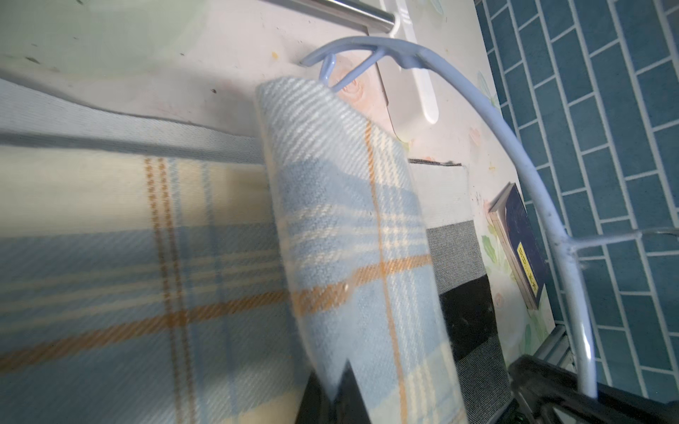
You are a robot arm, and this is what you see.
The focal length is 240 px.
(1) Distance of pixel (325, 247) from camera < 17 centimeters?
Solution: yes
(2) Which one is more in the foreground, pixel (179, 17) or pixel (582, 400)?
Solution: pixel (582, 400)
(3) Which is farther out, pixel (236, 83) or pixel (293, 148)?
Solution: pixel (236, 83)
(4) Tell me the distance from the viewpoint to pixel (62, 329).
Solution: about 10.4 centimeters
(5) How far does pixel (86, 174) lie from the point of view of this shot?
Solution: about 10.8 centimeters
